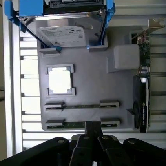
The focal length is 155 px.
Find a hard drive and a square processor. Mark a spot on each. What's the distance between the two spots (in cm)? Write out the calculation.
Hard drive: pixel (63, 29), depth: about 20.6 cm
Square processor: pixel (60, 80), depth: about 30.5 cm
Gap across the image: about 6.9 cm
Depth gap = 30.5 - 20.6 = 9.9 cm
Distance = sqrt(gap across the image^2 + depth gap^2) = sqrt(6.9^2 + 9.9^2) = 12.1 cm
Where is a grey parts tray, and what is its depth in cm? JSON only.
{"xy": [84, 72], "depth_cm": 31.5}
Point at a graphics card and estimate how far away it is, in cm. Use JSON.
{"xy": [143, 99], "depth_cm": 24.1}
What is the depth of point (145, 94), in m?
0.239
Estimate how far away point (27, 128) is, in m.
0.336
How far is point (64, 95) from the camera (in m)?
0.310
